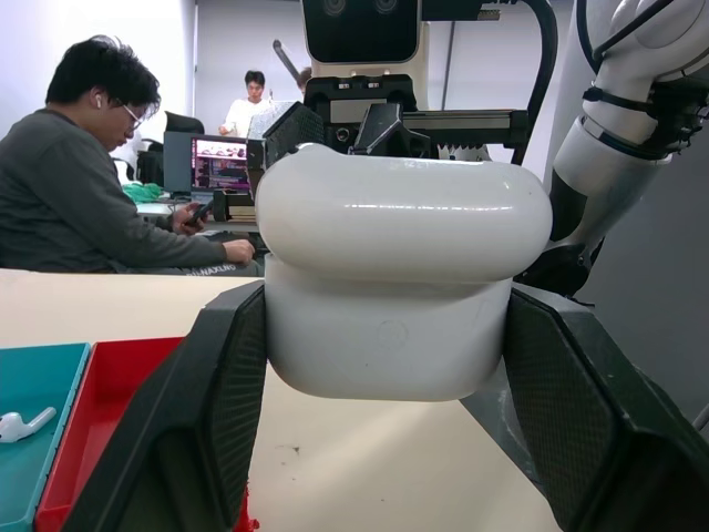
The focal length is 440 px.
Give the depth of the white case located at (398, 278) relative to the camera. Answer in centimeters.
Around 8.1 cm.
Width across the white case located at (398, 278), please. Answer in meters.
Somewhere near 0.050 m.
